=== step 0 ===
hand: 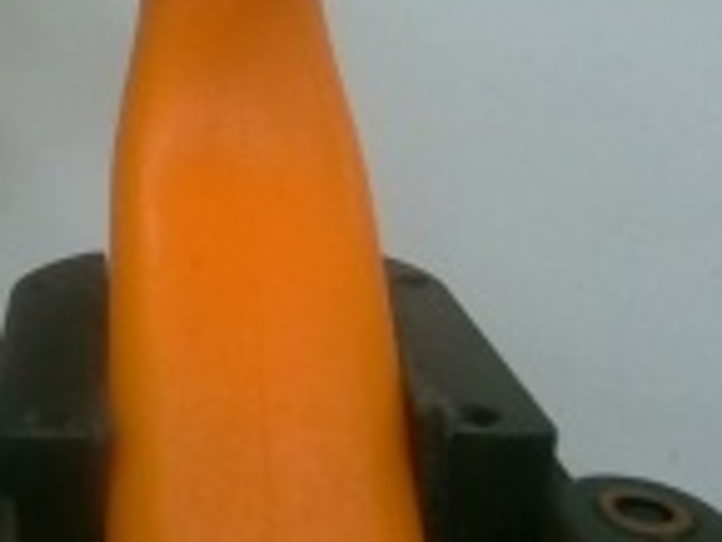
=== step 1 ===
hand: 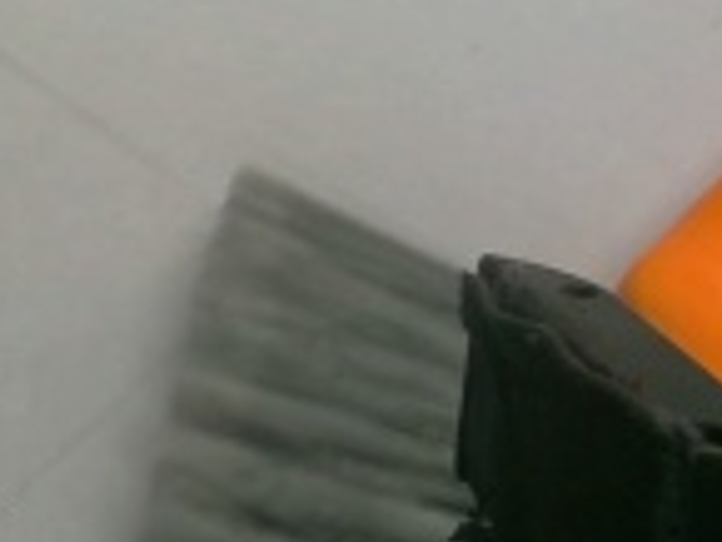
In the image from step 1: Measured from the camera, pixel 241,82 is 202 millimeters away.
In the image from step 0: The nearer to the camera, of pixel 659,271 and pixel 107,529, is pixel 107,529.
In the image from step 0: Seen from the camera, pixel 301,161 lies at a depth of 97 millimeters.
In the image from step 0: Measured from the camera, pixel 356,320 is 89 millimeters away.
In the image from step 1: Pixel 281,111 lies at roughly 199 millimeters from the camera.
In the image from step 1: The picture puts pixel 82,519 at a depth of 147 millimeters.
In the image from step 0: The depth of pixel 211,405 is 82 millimeters.
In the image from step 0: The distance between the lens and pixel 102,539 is 77 millimeters.
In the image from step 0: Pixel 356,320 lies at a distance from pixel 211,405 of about 14 millimeters.
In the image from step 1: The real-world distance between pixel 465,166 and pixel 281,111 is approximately 34 millimeters.
